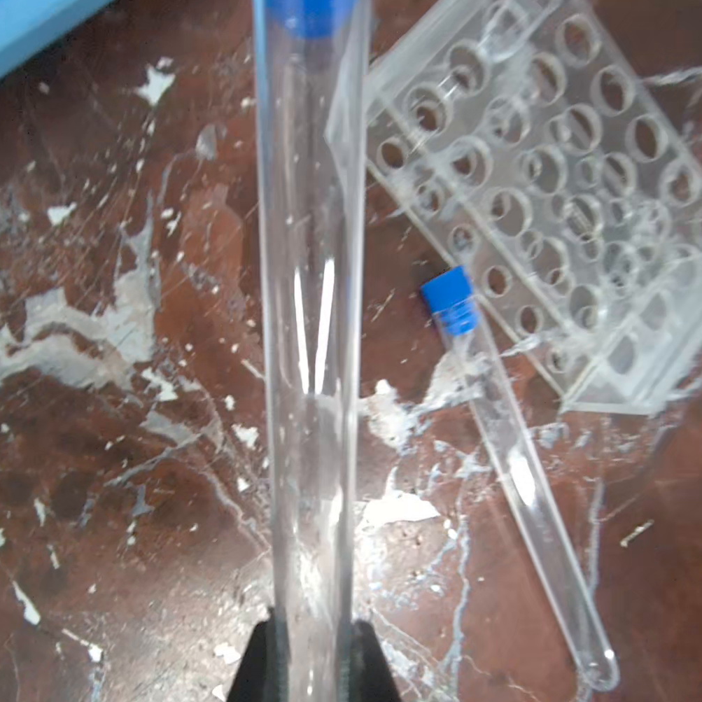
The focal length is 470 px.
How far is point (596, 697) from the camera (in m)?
0.19
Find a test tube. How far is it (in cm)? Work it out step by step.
Pixel: (469, 343)
Edges: (441, 275), (611, 688)
Span in the image = √((611 - 441)² + (688 - 275)²) = 447 px
True span ≈ 17.2 cm
Depth = focal length × true span / span in the image = 470 × 17.2 / 447 = 18.1 cm
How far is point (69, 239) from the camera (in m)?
0.15
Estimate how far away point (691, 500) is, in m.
0.20
